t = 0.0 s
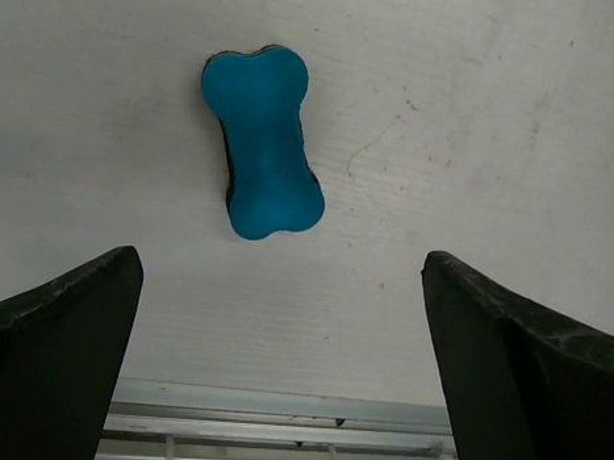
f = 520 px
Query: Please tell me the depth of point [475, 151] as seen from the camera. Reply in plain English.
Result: Relative to the camera, point [475, 151] sits at a depth of 23.2 cm.
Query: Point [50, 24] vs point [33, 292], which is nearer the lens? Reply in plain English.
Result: Of point [50, 24] and point [33, 292], the lower depth value goes to point [33, 292].
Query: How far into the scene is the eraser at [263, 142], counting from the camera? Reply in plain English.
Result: The distance from the camera to the eraser at [263, 142] is 19.1 cm.
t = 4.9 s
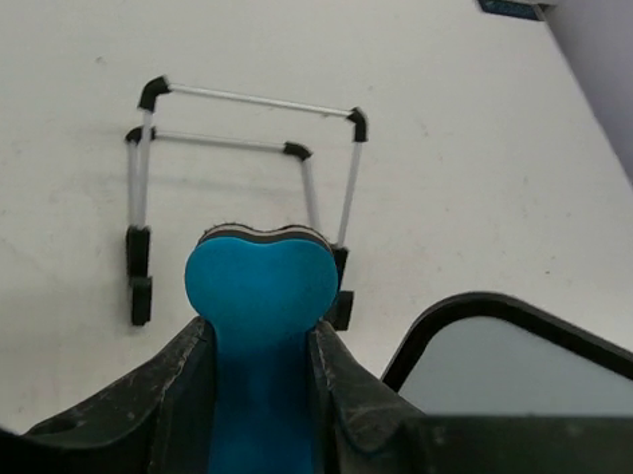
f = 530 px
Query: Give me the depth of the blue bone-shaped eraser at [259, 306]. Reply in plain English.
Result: The z-distance from the camera to the blue bone-shaped eraser at [259, 306] is 13.1 cm.
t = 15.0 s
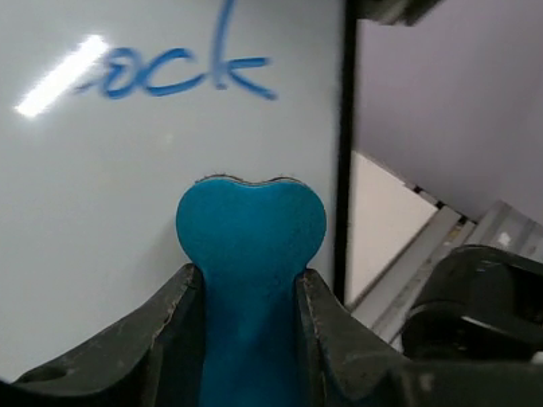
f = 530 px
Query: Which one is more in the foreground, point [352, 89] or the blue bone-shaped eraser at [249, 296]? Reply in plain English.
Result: Out of point [352, 89] and the blue bone-shaped eraser at [249, 296], closest to the camera is the blue bone-shaped eraser at [249, 296].
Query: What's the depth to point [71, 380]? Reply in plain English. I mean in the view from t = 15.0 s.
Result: Point [71, 380] has a depth from the camera of 7.1 cm.
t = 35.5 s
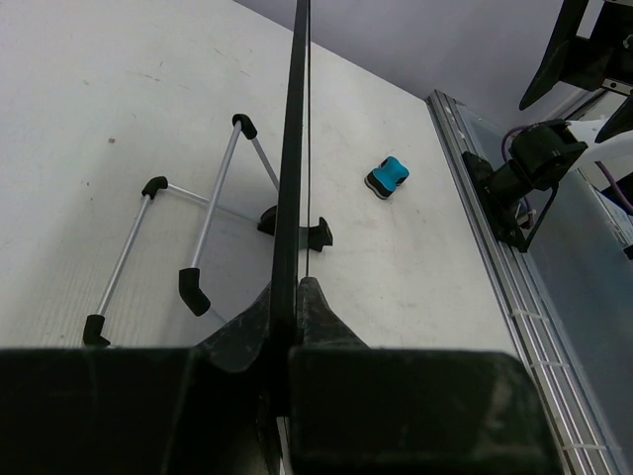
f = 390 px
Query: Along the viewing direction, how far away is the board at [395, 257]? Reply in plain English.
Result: Relative to the camera, the board at [395, 257] sits at a depth of 45.3 cm.
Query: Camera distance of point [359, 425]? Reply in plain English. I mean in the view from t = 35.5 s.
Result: The picture puts point [359, 425] at a depth of 3.0 cm.
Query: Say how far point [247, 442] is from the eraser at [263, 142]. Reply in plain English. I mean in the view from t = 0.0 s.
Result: The straight-line distance between point [247, 442] and the eraser at [263, 142] is 17.3 cm.
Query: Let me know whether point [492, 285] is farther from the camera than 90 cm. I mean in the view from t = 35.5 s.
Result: No
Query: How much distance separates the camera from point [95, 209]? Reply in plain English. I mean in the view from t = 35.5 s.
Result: Measured from the camera, point [95, 209] is 30.1 cm away.
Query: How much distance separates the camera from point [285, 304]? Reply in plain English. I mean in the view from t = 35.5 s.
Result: The distance between the lens and point [285, 304] is 9.3 cm.
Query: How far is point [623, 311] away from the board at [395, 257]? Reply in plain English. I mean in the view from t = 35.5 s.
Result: The Euclidean distance from point [623, 311] to the board at [395, 257] measures 54.3 cm.
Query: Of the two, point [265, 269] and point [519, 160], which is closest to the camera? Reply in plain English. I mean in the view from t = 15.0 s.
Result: The nearer to the camera, of point [265, 269] and point [519, 160], is point [265, 269].
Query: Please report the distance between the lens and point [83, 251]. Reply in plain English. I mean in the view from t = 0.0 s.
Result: Looking through the camera, point [83, 251] is about 21.9 cm away.
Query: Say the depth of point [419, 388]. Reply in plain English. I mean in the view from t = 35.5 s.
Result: The camera's distance to point [419, 388] comes out to 3.2 cm.
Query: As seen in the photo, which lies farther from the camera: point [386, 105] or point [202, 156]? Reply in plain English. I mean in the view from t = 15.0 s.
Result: Comparing point [386, 105] with point [202, 156], the object at greater depth is point [386, 105].
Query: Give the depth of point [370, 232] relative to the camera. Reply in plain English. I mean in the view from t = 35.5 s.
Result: Point [370, 232] sits 45.6 cm from the camera.
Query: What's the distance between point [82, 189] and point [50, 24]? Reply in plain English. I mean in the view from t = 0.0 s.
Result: Point [82, 189] and point [50, 24] are 6.4 cm apart.
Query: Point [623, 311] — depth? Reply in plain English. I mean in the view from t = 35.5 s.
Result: Measured from the camera, point [623, 311] is 70.0 cm away.
